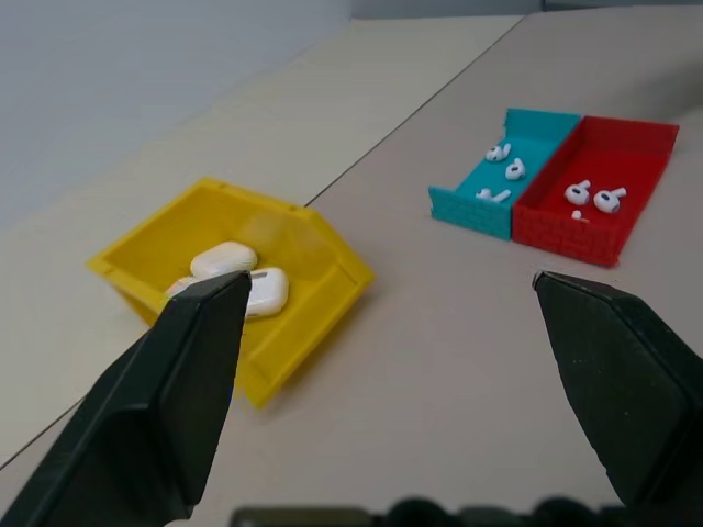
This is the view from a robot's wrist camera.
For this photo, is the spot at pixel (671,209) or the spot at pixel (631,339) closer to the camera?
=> The spot at pixel (631,339).
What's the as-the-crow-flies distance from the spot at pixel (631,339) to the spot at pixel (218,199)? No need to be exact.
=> 33 cm.
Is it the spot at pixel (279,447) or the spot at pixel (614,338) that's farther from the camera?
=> The spot at pixel (279,447).
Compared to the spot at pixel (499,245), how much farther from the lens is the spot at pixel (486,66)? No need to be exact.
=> 25 cm.
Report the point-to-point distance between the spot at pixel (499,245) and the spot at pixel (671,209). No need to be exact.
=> 13 cm.
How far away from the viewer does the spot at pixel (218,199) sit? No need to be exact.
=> 36 cm.
